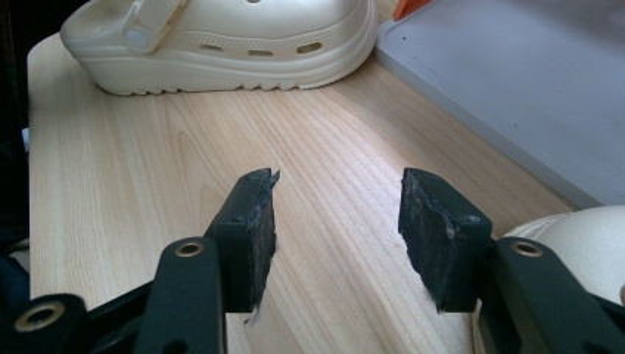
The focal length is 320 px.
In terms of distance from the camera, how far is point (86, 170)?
0.816 ft

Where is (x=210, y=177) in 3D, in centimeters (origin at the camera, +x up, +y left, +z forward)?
(-0.1, 7.0, 22.0)

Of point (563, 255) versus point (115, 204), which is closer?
point (563, 255)

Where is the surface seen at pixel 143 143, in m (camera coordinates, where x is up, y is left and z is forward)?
(0.026, 0.132, 0.251)

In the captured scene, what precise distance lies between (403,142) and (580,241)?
116 mm

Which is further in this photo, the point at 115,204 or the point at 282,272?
the point at 115,204

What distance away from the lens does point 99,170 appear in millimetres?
246

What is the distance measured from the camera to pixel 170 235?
0.20 m

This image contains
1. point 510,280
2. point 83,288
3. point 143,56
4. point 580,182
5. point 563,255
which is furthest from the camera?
point 143,56

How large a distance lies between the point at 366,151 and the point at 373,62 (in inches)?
3.26

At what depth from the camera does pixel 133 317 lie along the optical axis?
0.208 feet

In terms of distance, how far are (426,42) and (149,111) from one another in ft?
0.75

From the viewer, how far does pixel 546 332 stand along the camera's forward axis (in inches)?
1.91

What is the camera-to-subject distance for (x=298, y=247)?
18.2 cm

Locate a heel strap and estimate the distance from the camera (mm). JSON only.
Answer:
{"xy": [152, 22], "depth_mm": 223}

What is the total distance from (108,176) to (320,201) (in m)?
0.17

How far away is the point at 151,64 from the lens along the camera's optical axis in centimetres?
25.3

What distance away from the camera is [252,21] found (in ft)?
0.70
